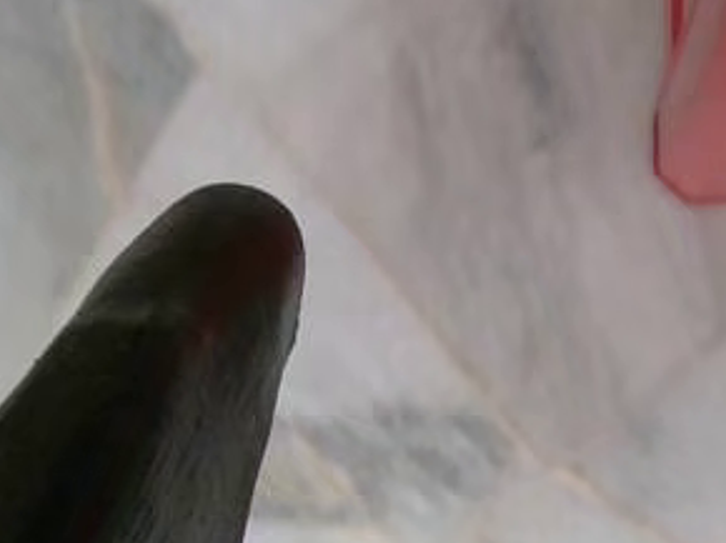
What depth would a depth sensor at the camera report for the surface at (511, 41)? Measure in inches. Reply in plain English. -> The z-distance from the camera to the surface at (511, 41) is 25 inches.
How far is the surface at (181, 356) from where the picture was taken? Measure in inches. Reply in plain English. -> The z-distance from the camera to the surface at (181, 356) is 3 inches.
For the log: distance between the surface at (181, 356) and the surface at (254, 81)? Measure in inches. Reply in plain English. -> The straight-line distance between the surface at (181, 356) and the surface at (254, 81) is 25 inches.
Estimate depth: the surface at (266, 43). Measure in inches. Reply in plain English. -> The camera's distance to the surface at (266, 43) comes out to 27 inches.
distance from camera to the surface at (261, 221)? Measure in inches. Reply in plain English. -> The depth of the surface at (261, 221) is 4 inches.
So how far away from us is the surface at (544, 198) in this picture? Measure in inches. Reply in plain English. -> Measured from the camera, the surface at (544, 198) is 25 inches away.
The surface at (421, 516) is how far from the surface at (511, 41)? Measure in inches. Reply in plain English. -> Taking depth into account, the surface at (511, 41) and the surface at (421, 516) are 12 inches apart.
